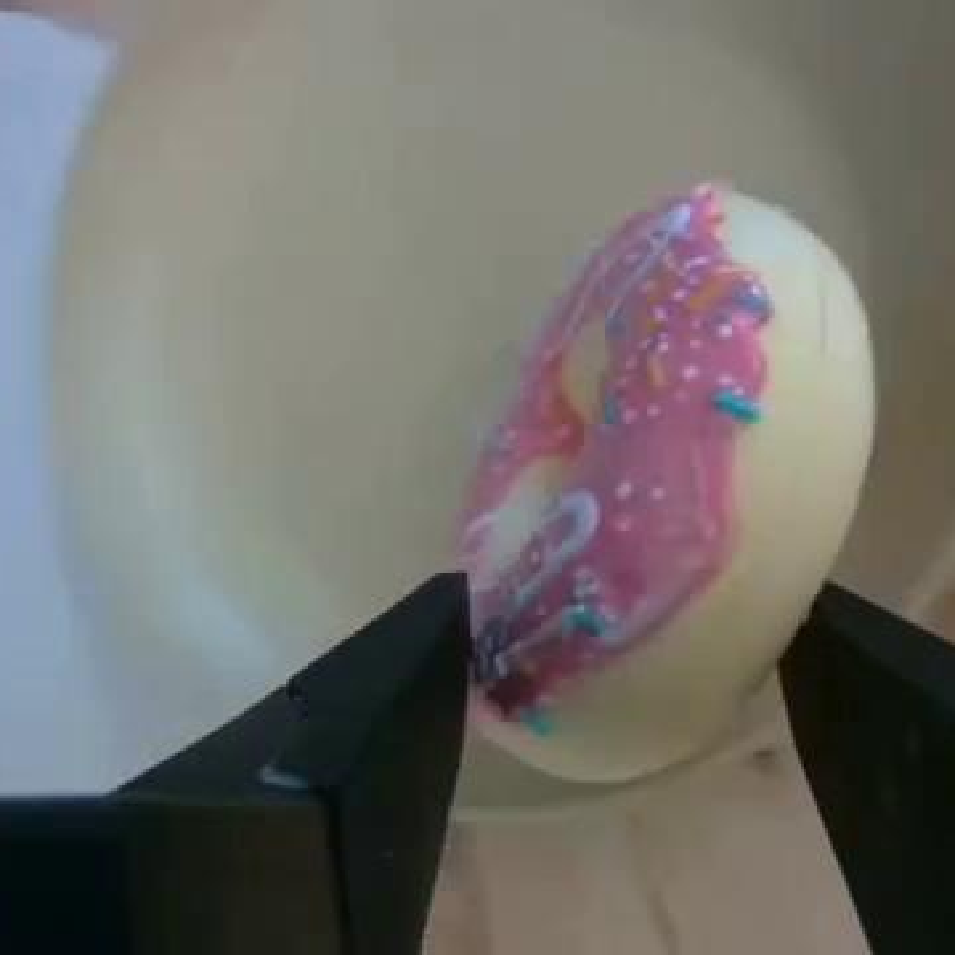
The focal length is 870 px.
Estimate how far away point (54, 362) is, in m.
0.18
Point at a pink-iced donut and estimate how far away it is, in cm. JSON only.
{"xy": [656, 492], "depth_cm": 8.5}
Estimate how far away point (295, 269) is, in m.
0.19
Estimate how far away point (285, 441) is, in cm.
18.8
